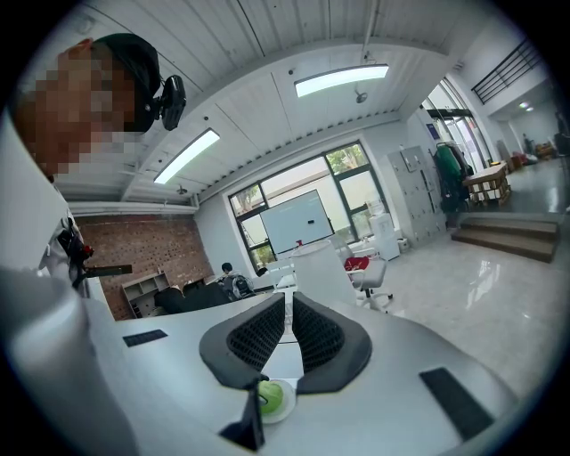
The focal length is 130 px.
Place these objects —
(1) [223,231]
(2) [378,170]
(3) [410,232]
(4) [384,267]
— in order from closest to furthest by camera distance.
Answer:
1. (4) [384,267]
2. (3) [410,232]
3. (2) [378,170]
4. (1) [223,231]

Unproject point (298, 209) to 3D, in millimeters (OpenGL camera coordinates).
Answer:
(222, 324, -2422)

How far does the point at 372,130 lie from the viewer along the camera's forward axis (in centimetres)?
228.4

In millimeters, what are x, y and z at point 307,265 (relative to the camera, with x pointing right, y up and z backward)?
(50, -90, -308)

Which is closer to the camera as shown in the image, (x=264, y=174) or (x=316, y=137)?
(x=316, y=137)

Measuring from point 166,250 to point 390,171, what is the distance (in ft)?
15.48

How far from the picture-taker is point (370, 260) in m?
1.45

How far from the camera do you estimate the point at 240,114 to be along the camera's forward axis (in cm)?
143.7

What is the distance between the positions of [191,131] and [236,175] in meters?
1.56

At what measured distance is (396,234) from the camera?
2.33m

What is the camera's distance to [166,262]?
86.00 inches

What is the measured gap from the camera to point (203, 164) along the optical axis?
2136mm

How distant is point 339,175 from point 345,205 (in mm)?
668

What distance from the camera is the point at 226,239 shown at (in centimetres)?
323.2

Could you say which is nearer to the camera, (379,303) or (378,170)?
(379,303)

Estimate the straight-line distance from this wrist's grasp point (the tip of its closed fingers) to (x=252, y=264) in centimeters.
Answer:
352.1

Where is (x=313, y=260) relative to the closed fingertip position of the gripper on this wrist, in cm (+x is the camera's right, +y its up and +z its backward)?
(6.8, -2.3, -19.7)

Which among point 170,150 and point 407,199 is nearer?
point 170,150

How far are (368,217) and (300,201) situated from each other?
1.63 meters

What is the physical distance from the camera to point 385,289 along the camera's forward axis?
1.46 metres

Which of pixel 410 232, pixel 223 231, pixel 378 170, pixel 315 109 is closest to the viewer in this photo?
pixel 315 109

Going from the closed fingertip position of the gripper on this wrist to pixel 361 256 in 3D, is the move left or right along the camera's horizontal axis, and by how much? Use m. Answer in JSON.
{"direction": "right", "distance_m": 0.933}

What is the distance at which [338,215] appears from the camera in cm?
286.4

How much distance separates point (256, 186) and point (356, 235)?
2621 mm

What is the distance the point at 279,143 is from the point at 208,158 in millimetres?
1380

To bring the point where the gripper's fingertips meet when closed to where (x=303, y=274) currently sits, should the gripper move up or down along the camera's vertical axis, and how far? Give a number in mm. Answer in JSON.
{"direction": "down", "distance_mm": 61}

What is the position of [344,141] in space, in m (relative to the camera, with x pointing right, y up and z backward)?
(1.272, 1.909, -2.544)
